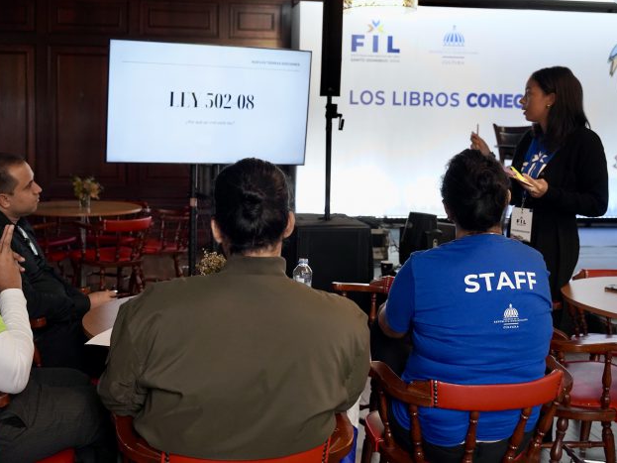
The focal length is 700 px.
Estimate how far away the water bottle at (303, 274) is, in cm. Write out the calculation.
Endpoints: (305, 258), (305, 284)
Physical size ~ 11.4 cm
Apparent size = 284 - 258 = 26 px
Depth = focal length * physical size / apparent size = 700 * 11.4 / 26 = 306.9 cm
